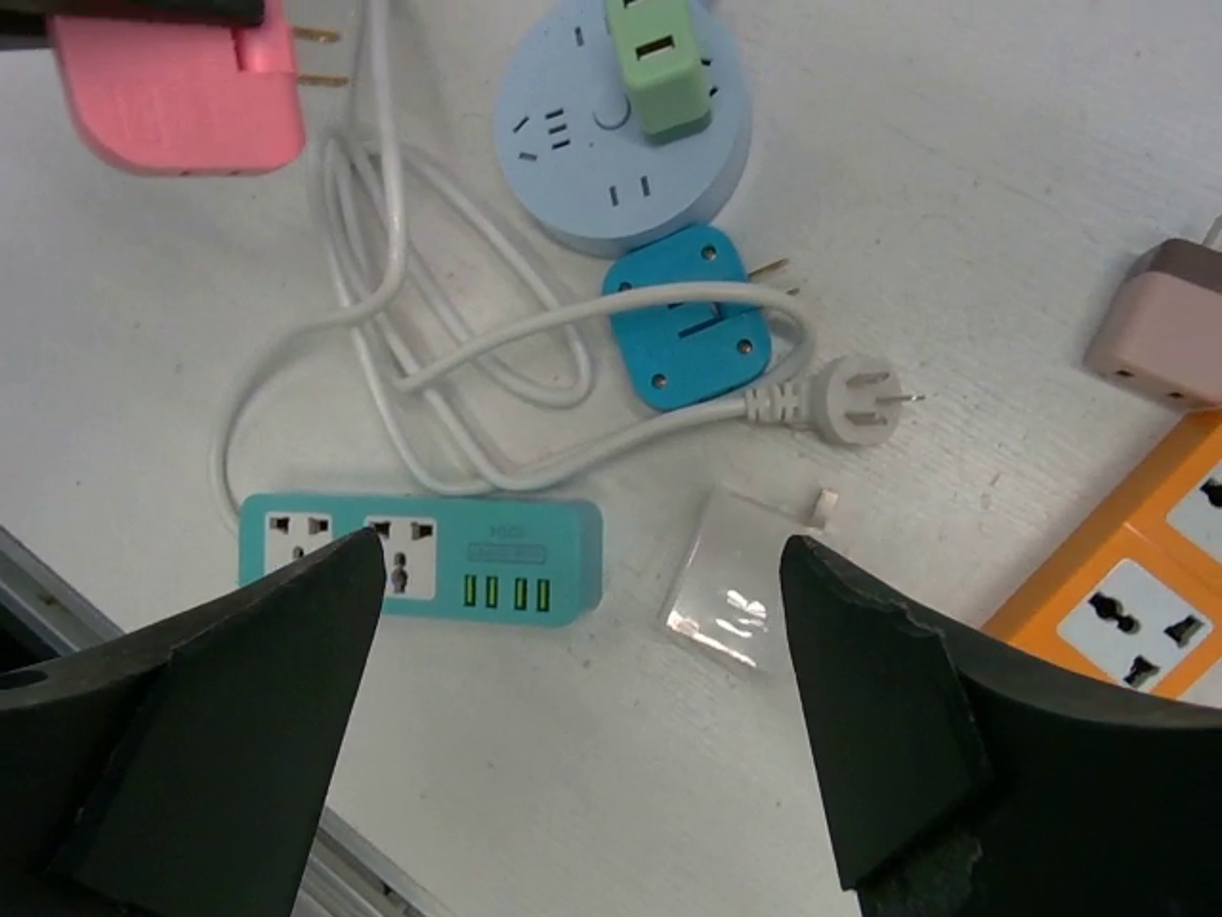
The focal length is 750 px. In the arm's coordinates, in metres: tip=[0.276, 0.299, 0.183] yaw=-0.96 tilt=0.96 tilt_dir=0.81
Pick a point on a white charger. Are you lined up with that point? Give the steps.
White charger: at (722, 589)
Going straight down, the gripper lands at: (692, 531)
Gap right in the image ~ 0.012 m
Gap up in the image ~ -0.022 m
Image right, in the arm's axes = (cos(yaw), sin(yaw)) = (cos(-0.96), sin(-0.96)) = (0.574, -0.819)
Image up, in the arm's axes = (-sin(yaw), cos(yaw)) = (0.819, 0.574)
Move = gap right * image right + gap up * image up = 0.012 * (0.574, -0.819) + (-0.022) * (0.819, 0.574) = (-0.011, -0.022) m
Target = tip + move = (0.276, 0.299) + (-0.011, -0.022) = (0.265, 0.277) m
Length of the move = sqrt((-0.011)**2 + (-0.022)**2) = 0.025 m
Lined up (within 0.02 m)? 0.025 >= 0.02, so no
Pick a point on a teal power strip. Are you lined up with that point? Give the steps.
Teal power strip: at (421, 554)
Going straight down, the gripper lands at: (692, 531)
Gap right in the image ~ -0.113 m
Gap up in the image ~ -0.013 m
Image right, in the arm's axes = (cos(yaw), sin(yaw)) = (cos(-0.96), sin(-0.96)) = (0.574, -0.819)
Image up, in the arm's axes = (-sin(yaw), cos(yaw)) = (0.819, 0.574)
Move = gap right * image right + gap up * image up = -0.113 * (0.574, -0.819) + (-0.013) * (0.819, 0.574) = (-0.076, 0.085) m
Target = tip + move = (0.276, 0.299) + (-0.076, 0.085) = (0.200, 0.384) m
Length of the move = sqrt((-0.076)**2 + 0.085**2) = 0.114 m
Lined up (within 0.02 m)? 0.114 >= 0.02, so no
